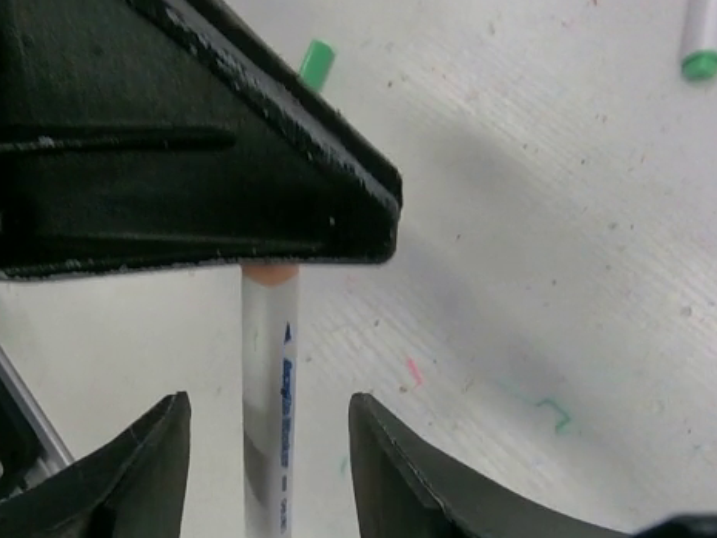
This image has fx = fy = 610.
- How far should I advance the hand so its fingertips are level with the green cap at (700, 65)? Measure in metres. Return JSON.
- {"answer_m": 0.128}
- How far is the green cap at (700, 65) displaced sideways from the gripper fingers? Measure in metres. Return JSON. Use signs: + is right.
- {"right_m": 0.159}
